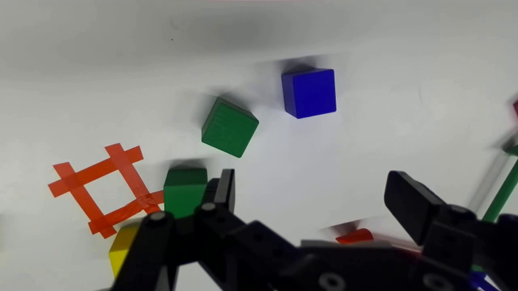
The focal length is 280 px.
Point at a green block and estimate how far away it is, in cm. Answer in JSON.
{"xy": [229, 127], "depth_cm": 30.6}
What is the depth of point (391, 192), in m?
0.157
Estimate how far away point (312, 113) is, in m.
0.321
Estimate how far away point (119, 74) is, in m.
0.316
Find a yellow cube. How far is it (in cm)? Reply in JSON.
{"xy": [119, 248], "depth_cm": 32.6}
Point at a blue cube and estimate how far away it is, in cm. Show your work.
Pixel: (309, 93)
Edges: (283, 94), (335, 88)
Span in pixels = sqrt((335 - 283)**2 + (94 - 88)**2) = 52 px
Physical span ~ 6.1 cm
Distance = focal length * physical span / span in pixels = 280 * 6.1 / 52 = 32.8 cm
